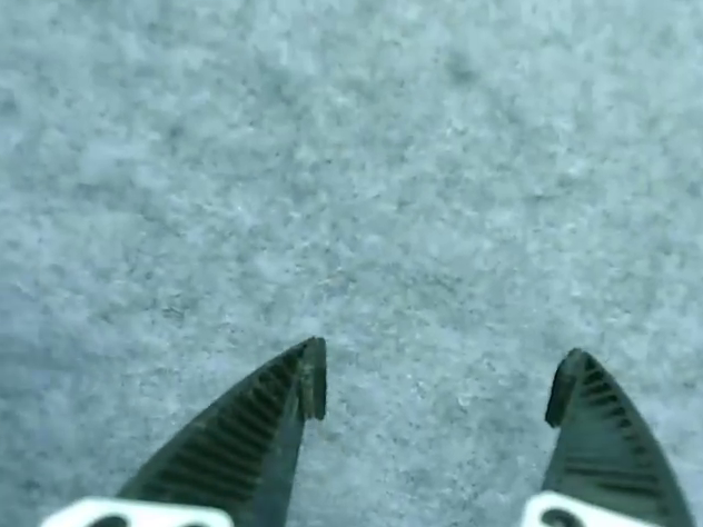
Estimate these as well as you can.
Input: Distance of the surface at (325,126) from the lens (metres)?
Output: 0.128
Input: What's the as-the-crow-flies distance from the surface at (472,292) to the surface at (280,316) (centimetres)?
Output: 5.1
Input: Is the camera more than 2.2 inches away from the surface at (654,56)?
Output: Yes.
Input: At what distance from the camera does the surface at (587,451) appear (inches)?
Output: 3.4
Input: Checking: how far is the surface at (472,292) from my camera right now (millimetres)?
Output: 134
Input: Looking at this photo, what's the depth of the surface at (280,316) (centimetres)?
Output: 13.3
